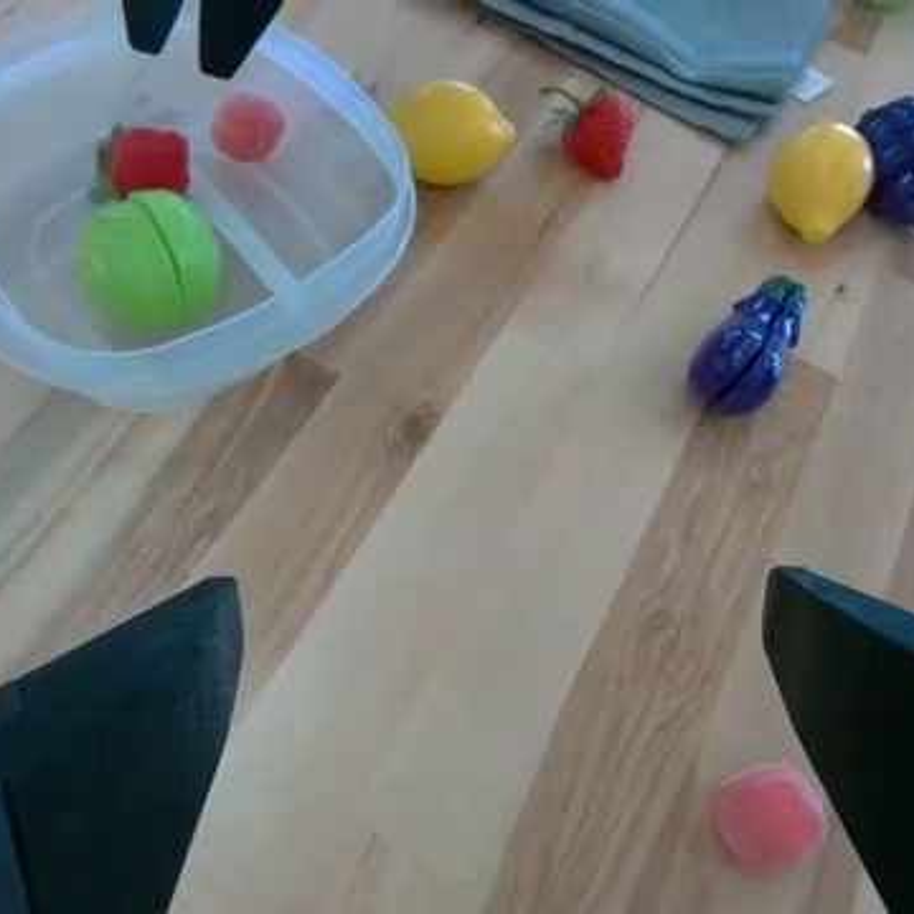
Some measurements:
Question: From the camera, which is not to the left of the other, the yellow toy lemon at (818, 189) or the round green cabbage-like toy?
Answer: The yellow toy lemon.

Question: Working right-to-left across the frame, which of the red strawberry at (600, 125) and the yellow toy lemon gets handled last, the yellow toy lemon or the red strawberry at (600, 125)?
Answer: The red strawberry.

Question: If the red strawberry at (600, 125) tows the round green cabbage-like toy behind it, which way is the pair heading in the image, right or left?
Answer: Right.

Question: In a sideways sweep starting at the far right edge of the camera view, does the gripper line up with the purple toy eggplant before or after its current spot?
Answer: Before.

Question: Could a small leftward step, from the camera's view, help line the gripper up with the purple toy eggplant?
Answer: No.

